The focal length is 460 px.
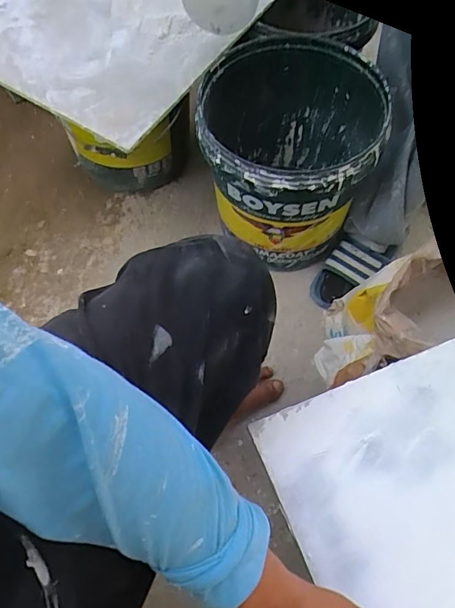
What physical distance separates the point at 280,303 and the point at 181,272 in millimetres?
614

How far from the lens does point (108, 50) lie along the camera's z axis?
851 millimetres

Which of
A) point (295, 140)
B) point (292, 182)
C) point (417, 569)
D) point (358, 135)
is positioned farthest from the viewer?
point (295, 140)

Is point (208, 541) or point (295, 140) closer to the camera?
point (208, 541)

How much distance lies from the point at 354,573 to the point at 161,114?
2.236 feet

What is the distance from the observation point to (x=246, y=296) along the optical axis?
383 mm

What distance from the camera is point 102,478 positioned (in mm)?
261

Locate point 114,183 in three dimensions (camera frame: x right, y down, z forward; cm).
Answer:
(-26.3, -28.0, 107.9)

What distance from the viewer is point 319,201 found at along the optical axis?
771 mm

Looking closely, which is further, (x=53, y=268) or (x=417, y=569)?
(x=53, y=268)

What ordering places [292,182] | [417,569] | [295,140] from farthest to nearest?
[295,140]
[292,182]
[417,569]

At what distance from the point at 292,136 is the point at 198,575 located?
0.937 m

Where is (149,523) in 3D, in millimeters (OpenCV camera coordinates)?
(-49, 137, 290)

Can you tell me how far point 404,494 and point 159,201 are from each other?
2.738 ft

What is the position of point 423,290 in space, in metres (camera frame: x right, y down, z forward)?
(0.386, -0.027, 0.914)

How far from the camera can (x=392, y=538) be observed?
45.3cm

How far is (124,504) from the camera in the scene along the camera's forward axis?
276 mm

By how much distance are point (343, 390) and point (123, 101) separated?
0.599 m

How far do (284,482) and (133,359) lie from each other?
224 mm

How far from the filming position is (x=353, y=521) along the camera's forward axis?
1.503 feet

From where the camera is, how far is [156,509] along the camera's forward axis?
0.954ft

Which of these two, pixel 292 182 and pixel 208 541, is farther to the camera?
pixel 292 182

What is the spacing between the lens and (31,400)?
229 mm
